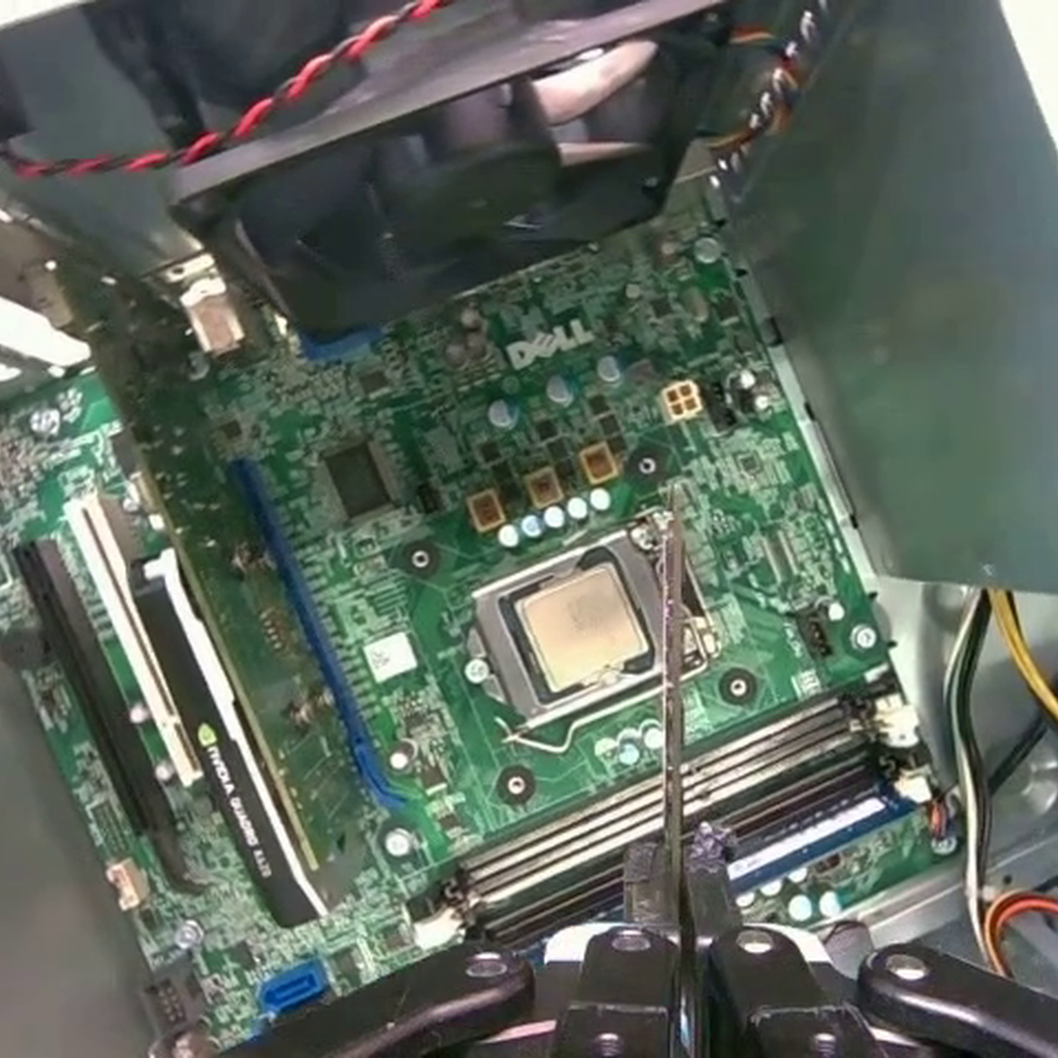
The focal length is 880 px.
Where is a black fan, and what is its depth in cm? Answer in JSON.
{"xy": [503, 142], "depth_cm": 15.5}
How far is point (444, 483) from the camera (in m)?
0.266
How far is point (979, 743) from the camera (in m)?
0.294
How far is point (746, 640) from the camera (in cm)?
27.5
